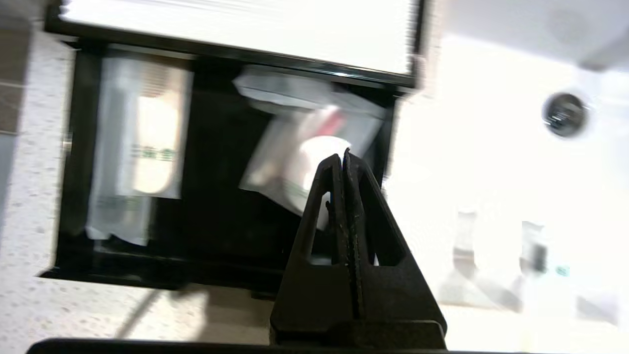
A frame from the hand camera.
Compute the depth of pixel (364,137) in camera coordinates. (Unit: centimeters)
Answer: About 23.5 centimeters.
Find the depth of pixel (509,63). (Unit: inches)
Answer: Depth: 16.5 inches.
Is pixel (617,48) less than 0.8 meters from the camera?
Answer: yes
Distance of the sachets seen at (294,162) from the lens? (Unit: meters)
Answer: Somewhere near 0.225 meters.
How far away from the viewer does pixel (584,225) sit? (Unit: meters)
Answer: It's roughly 0.430 meters from the lens.
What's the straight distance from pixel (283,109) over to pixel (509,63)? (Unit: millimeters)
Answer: The distance is about 348 millimeters.
